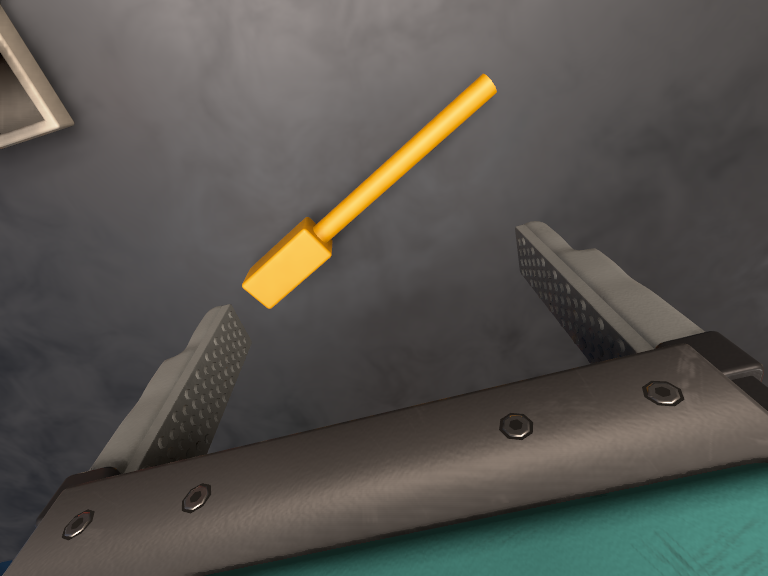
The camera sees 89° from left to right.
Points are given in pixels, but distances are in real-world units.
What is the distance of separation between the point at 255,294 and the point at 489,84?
22.4cm

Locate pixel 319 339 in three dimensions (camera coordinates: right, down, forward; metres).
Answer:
(-0.062, 0.049, 0.374)

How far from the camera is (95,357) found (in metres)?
0.372

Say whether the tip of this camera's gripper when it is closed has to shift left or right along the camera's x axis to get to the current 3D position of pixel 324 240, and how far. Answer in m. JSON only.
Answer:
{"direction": "left", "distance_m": 0.042}

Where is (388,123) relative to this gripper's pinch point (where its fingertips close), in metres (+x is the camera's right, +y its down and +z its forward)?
(0.007, -0.118, 0.130)

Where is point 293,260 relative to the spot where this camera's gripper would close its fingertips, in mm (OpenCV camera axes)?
(-64, -20, 141)

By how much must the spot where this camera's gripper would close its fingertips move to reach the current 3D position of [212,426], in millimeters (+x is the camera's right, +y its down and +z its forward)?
(-49, 43, -32)

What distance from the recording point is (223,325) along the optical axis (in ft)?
0.465

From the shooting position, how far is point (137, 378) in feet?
1.270

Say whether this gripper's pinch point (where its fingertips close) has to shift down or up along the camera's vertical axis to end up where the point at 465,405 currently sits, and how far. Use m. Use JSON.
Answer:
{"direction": "down", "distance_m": 0.019}

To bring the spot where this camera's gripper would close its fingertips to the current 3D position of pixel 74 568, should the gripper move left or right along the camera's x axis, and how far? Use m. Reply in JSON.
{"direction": "left", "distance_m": 0.041}

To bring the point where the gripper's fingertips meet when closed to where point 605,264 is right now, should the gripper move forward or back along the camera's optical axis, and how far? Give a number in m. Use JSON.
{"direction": "back", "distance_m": 0.046}

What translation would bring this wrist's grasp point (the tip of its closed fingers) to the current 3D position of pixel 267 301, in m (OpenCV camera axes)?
(-0.088, 0.011, 0.154)

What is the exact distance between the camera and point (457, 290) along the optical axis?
1.162ft

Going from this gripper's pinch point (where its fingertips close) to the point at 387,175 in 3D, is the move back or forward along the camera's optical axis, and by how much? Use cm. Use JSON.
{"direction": "forward", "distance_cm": 12.7}

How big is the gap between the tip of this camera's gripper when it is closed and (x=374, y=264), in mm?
186

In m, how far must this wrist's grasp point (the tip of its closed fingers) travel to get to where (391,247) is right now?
0.181

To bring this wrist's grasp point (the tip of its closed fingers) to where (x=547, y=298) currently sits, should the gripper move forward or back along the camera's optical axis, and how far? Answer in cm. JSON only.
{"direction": "back", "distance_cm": 2.6}
